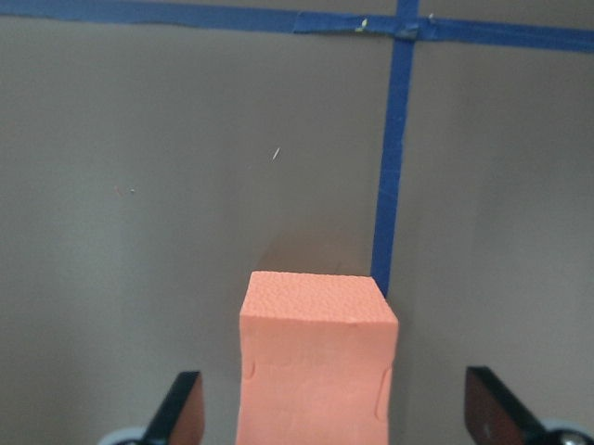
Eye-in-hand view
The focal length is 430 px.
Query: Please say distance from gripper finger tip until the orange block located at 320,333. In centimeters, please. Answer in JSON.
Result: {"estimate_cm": 1.9}
